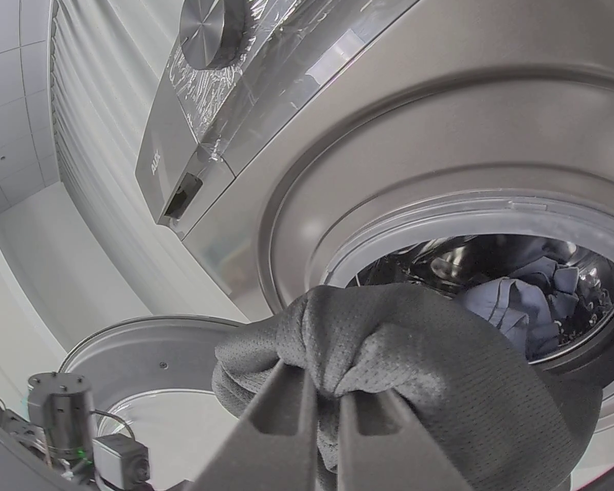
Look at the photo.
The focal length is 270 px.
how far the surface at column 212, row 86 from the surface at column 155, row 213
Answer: Looks like 234 mm.
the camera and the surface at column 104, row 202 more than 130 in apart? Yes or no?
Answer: No
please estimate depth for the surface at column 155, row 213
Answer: It's roughly 332 mm from the lens.
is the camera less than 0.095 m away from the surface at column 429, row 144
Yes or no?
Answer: No
